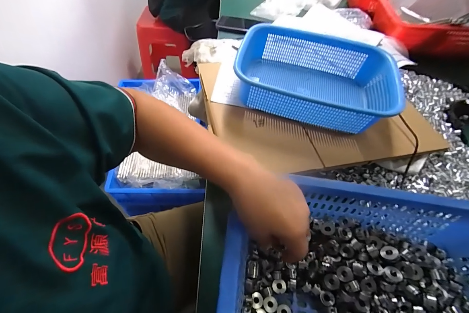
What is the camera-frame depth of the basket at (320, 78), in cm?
44.7
